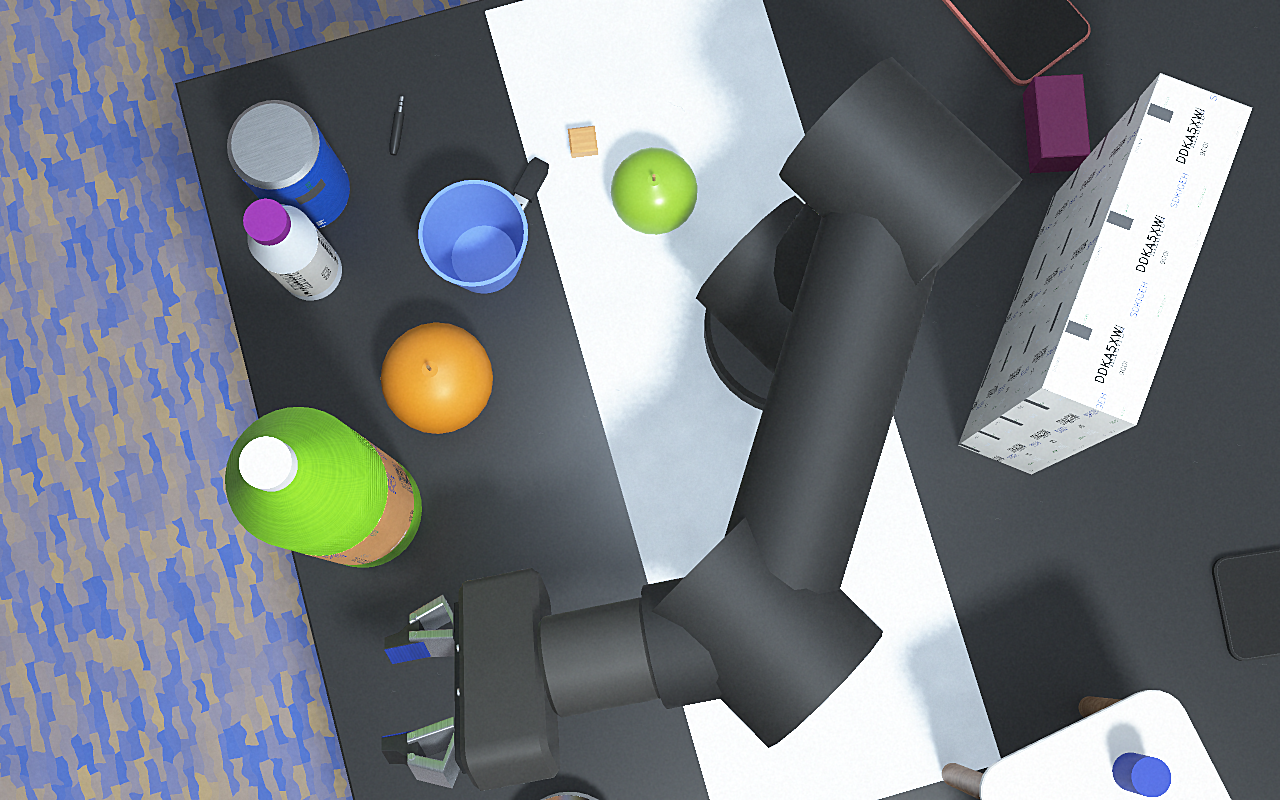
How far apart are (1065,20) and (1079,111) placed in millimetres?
92

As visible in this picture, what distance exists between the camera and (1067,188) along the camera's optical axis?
119.1 centimetres

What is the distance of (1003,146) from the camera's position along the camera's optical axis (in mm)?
1262

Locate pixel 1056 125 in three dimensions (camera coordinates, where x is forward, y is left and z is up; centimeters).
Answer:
(122.1, -31.6, 20.8)

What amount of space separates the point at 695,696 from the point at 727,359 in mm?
298

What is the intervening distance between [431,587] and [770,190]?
40.3cm

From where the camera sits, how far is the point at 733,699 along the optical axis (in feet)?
3.24

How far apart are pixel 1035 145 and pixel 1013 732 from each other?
1.458 ft

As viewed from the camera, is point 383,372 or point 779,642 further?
point 383,372

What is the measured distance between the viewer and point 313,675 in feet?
6.02

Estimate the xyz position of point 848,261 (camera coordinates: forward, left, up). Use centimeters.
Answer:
(97.9, -12.7, 8.4)

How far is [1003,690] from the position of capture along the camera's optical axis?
1197 mm

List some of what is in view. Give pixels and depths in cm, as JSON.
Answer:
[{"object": "block", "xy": [583, 141], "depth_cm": 125.0}]

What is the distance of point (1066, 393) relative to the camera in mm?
955

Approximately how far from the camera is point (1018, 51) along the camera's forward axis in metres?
1.26

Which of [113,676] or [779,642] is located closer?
[779,642]

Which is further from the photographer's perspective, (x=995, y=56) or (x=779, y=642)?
(x=995, y=56)

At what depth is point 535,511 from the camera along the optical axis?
4.009ft
